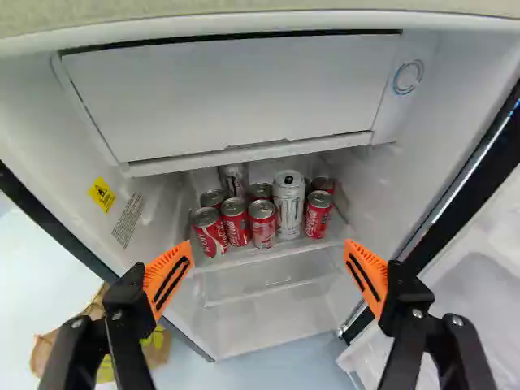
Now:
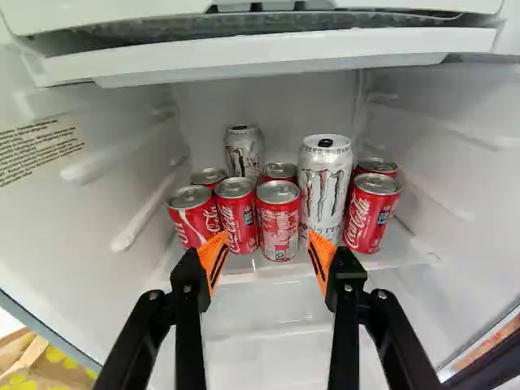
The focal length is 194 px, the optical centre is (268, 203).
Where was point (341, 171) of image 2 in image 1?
[298, 198]
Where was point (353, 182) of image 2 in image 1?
[307, 199]
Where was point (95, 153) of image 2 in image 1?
[150, 202]
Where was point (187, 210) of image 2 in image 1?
[206, 227]
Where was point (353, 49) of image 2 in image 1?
[297, 152]
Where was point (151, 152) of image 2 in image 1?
[169, 183]
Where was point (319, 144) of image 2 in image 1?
[285, 181]
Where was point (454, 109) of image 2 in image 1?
[364, 154]
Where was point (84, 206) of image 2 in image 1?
[153, 236]
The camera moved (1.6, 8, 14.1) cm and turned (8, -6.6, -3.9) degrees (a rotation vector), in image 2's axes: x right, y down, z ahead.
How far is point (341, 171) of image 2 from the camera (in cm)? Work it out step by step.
Same point in image 1: (298, 198)
Lens distortion: small
With the camera's turn undone = (298, 198) rotated by (-8, 6.6, 3.9) degrees = (321, 228)
Disparity in y = 228 − 171 = 57 px
Pixels from centre = 228 − 203 = 25 px
Depth = (focal length × move down − pixels from centre × move ahead) / disparity = (194 × 8 − 25 × 14.1) / 57 = (1552 − 352.5) / 57 = 1199.5 / 57 = 21.0 cm
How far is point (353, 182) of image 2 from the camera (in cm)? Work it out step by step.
Same point in image 1: (307, 199)
Lens distortion: small
With the camera's turn undone = (307, 199) rotated by (-8, 6.6, 3.9) degrees = (331, 230)
Disparity in y = 230 − 182 = 48 px
Pixels from centre = 230 − 203 = 27 px
Depth = (focal length × move down − pixels from centre × move ahead) / disparity = (194 × 8 − 27 × 14.1) / 48 = (1552 − 380.7) / 48 = 1171.3 / 48 = 24.4 cm
